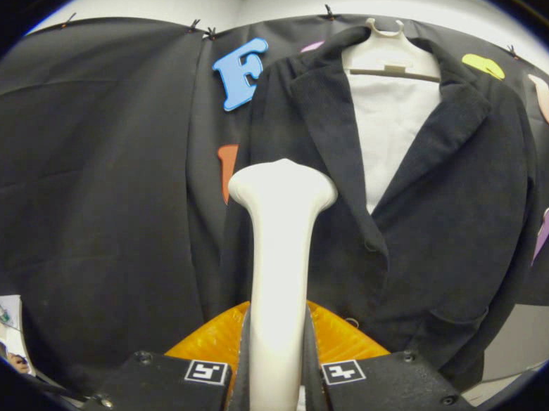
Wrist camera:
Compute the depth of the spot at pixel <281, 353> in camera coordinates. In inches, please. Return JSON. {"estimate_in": 3.4}
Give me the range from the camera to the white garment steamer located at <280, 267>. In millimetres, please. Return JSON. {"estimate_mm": 121}
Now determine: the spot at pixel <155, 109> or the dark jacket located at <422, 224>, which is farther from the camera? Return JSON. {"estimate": "spot at pixel <155, 109>"}
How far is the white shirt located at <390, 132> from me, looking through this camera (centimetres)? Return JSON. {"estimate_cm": 21.0}
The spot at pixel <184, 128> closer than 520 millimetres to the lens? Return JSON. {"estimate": false}
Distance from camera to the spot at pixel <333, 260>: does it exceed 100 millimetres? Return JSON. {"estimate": true}
